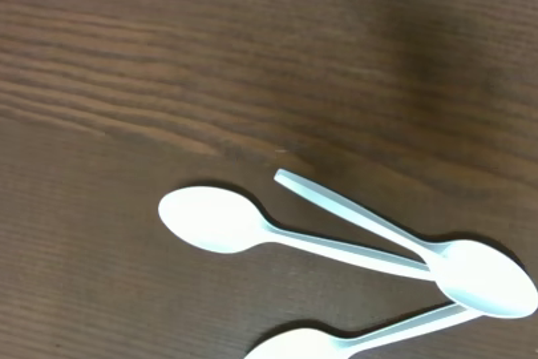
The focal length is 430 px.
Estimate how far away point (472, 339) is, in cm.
25.2
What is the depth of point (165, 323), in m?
0.263
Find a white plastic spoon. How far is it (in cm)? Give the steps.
Pixel: (206, 213)
Opposite edges: (160, 205), (429, 273)
Span in pixels = sqrt((429 - 160)^2 + (273 - 205)^2) = 277 px
True span ≈ 16.7 cm
Depth = focal length * true span / span in pixels = 430 * 16.7 / 277 = 25.9 cm
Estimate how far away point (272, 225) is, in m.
0.265
